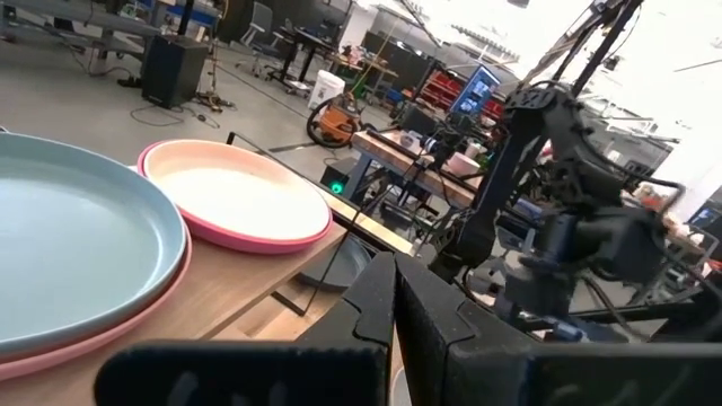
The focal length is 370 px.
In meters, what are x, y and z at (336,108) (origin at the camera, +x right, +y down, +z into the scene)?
(-0.318, -1.171, 4.399)

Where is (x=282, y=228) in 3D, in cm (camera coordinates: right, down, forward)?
(-8.2, 2.3, 37.3)

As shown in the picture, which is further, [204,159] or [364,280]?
[204,159]

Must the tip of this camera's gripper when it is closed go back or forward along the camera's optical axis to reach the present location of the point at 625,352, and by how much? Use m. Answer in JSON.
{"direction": "back", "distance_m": 0.075}

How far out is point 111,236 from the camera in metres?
0.24

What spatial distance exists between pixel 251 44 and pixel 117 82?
2812mm

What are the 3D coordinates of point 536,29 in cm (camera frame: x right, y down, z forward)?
(211.7, -215.5, 442.6)

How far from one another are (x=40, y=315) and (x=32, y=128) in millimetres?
2673

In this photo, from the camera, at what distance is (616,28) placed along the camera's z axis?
55.35 inches

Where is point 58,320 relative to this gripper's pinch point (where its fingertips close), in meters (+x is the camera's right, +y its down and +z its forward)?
(-0.160, 0.037, 0.068)

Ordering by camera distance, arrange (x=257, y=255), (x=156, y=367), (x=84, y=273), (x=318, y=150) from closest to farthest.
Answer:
1. (x=156, y=367)
2. (x=84, y=273)
3. (x=257, y=255)
4. (x=318, y=150)

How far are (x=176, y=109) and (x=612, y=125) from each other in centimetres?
495.9

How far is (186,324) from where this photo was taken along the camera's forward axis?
23.8 centimetres

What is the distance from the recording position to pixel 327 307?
553mm

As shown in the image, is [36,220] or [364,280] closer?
[364,280]

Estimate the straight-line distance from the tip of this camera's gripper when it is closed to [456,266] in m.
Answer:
0.61

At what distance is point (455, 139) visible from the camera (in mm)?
1744

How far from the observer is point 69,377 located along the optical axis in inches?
6.84

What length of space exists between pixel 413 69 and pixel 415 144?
11.207ft

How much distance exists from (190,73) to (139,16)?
681 mm

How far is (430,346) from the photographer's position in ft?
0.22

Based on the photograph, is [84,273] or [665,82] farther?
[665,82]

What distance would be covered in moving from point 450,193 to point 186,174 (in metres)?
1.41

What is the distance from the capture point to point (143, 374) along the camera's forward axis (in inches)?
1.34

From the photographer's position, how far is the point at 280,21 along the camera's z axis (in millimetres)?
5444

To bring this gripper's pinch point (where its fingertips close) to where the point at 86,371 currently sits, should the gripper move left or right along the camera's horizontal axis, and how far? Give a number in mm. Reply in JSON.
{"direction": "left", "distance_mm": 147}

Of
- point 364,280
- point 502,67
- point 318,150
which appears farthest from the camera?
point 502,67
